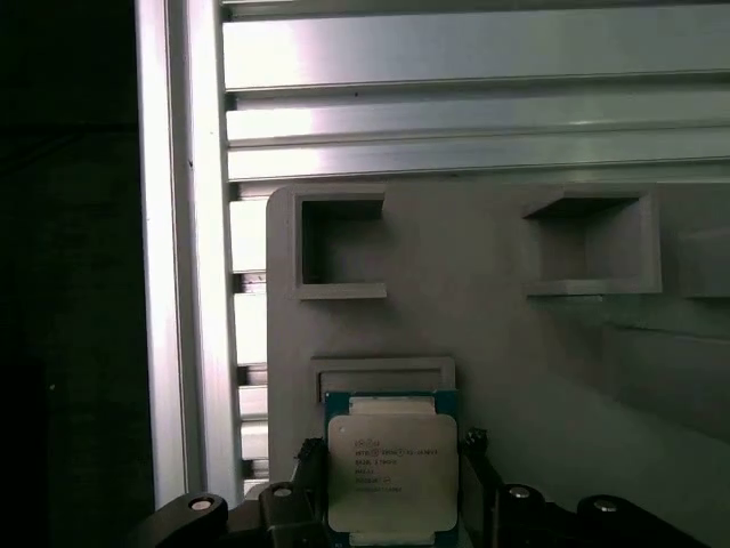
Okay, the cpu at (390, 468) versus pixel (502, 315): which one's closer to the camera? The cpu at (390, 468) is nearer the lens.
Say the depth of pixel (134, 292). It's about 101.7 centimeters away.
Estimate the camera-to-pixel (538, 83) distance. Approximately 20.2 centimeters.
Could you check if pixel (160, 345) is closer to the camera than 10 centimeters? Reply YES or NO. NO
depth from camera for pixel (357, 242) Pixel (357, 242) sits about 19.2 centimeters away.
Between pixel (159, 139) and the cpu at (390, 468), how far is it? 16.4 centimeters or so.
